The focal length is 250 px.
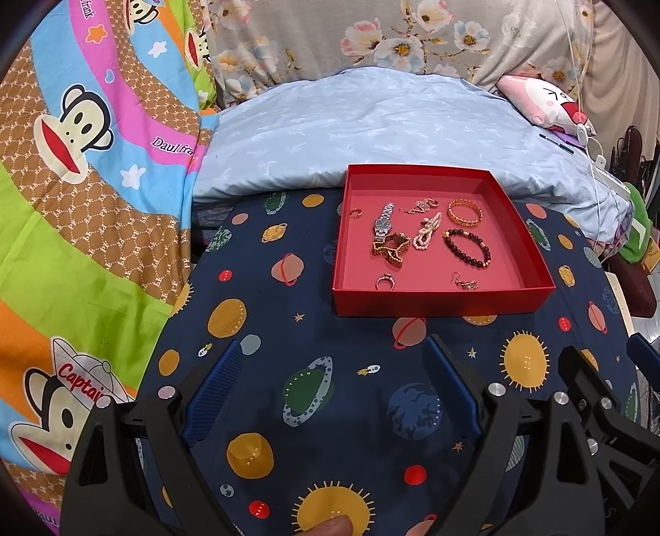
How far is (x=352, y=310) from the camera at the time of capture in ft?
0.81

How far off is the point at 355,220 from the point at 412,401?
0.817 feet

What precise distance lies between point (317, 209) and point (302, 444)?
0.32 metres

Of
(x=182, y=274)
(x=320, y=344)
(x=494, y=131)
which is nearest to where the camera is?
(x=320, y=344)

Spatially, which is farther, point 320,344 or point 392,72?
point 392,72

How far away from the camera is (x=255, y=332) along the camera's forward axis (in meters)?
0.26

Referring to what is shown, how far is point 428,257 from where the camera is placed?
0.982 ft

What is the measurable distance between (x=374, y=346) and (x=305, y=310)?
8.5 centimetres

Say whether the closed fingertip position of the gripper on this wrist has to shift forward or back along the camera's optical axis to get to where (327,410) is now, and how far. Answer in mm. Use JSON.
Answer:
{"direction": "forward", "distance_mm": 71}

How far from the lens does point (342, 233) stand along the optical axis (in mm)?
287

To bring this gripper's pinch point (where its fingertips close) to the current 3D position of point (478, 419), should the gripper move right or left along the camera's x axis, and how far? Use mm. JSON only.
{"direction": "right", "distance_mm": 44}

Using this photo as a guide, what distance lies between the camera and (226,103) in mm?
891

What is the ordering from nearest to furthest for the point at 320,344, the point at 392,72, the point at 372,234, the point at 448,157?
the point at 320,344
the point at 372,234
the point at 448,157
the point at 392,72

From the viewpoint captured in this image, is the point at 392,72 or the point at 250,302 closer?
the point at 250,302

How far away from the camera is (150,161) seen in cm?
40.2

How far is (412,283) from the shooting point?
27.8cm

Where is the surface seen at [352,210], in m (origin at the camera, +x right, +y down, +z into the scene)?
(0.033, -0.085, 0.368)

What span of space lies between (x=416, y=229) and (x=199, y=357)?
31.9cm

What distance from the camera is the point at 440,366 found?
87 mm

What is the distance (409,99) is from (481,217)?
584 millimetres

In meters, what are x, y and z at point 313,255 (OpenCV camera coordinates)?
(-0.022, -0.016, 0.325)

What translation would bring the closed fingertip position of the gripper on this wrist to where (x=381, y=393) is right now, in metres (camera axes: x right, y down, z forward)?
(0.047, 0.078, 0.076)

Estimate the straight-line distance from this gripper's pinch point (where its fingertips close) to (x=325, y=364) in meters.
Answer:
0.12

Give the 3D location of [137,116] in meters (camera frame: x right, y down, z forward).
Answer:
(-0.453, -0.358, 0.385)

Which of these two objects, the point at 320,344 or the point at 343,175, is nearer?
the point at 320,344

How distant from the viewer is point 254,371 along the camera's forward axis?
0.23 meters
